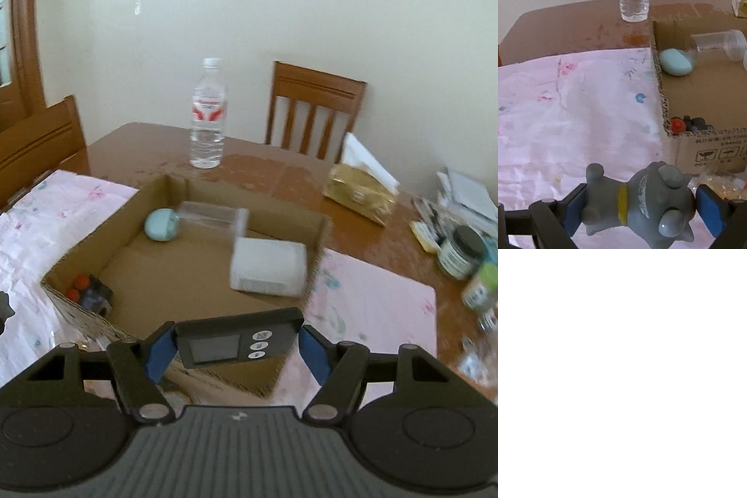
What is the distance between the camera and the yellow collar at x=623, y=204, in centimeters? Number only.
13.4
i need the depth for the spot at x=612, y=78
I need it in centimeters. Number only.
38.3
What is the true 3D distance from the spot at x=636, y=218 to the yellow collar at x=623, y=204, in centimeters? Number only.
1.1
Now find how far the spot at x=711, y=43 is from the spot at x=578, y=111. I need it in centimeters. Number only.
22.0
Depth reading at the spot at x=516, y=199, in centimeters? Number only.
25.8
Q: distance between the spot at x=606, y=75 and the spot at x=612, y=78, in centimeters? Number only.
1.3
